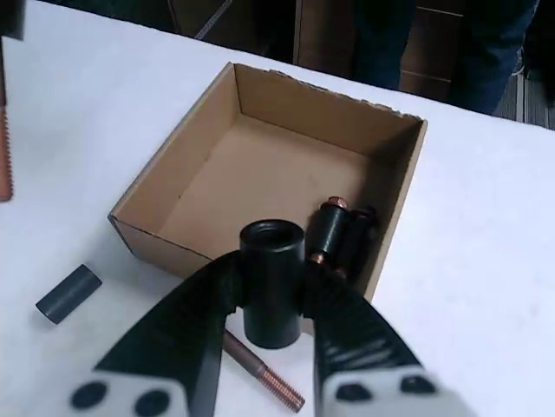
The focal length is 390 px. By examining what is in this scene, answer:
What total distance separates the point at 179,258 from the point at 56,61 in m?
0.269

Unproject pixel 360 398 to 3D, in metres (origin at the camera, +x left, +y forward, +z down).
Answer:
(-0.015, 0.076, 0.037)

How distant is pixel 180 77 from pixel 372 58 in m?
0.721

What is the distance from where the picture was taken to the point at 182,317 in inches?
4.01

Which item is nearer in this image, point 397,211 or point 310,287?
point 310,287

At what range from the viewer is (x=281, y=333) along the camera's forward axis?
0.447ft

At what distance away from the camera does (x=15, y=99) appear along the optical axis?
0.341 metres

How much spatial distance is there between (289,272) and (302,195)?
173 mm

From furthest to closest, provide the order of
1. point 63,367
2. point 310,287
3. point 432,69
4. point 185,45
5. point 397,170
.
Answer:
1. point 432,69
2. point 185,45
3. point 397,170
4. point 63,367
5. point 310,287

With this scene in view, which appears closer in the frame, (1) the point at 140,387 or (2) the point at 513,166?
(1) the point at 140,387

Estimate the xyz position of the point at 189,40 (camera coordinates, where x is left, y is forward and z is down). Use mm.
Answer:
(96, 396, -170)

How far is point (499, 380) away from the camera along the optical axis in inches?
8.87

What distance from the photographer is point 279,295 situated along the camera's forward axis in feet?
0.422

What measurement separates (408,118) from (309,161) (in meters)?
0.081

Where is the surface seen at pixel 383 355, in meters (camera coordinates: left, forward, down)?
(-0.022, 0.089, 0.033)

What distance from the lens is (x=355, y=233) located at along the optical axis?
0.839 ft

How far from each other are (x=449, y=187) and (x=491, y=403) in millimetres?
151

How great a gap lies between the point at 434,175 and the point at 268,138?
0.136 metres

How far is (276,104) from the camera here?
0.320 metres

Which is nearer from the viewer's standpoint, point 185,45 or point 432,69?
point 185,45

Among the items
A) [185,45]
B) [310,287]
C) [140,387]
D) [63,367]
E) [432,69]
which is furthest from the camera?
[432,69]

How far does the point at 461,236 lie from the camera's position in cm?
27.8

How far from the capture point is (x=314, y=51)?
1276mm
